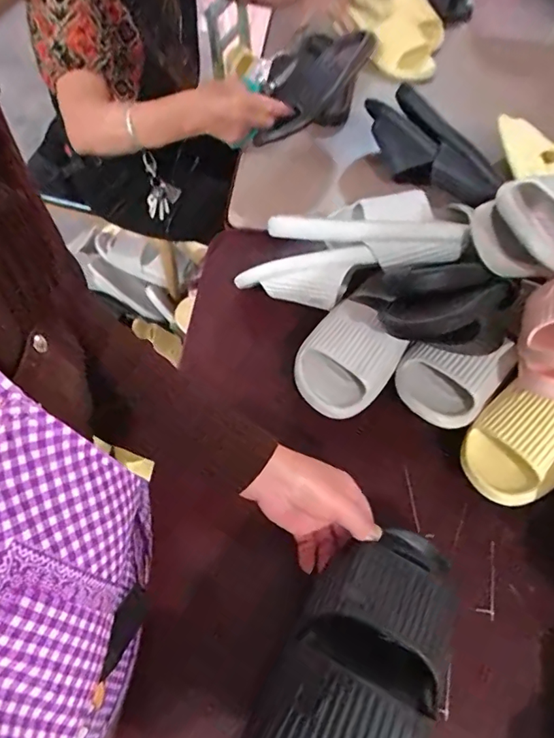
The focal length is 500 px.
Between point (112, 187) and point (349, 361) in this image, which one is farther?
point (112, 187)

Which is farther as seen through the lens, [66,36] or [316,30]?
[316,30]

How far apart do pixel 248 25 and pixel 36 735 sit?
6.575 feet

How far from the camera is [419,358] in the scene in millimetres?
557

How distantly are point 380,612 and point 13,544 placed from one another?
326 mm

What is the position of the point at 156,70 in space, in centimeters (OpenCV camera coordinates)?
(-25.0, -62.0, 102.8)

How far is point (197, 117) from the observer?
0.702 meters

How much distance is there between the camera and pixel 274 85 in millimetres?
685

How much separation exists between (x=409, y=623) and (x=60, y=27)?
0.922 metres

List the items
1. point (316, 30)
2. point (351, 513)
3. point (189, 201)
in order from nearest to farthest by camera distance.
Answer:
1. point (351, 513)
2. point (316, 30)
3. point (189, 201)

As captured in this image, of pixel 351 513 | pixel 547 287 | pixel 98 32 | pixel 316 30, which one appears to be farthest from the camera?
pixel 316 30

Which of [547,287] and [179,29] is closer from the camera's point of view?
[547,287]

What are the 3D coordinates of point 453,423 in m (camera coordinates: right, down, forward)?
(0.187, 0.058, 0.526)

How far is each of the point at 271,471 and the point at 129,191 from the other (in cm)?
89.5

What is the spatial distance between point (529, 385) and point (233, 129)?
0.502m

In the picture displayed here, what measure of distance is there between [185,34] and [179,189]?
31.4 cm

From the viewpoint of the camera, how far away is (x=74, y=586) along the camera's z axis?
22.2cm

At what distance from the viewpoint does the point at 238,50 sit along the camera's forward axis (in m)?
1.605

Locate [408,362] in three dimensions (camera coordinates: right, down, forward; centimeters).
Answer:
(14.9, -0.8, 56.2)

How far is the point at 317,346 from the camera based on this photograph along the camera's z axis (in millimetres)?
565

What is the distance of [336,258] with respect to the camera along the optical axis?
0.578m

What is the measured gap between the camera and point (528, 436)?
1.621 ft

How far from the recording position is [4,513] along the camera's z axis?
0.648 feet
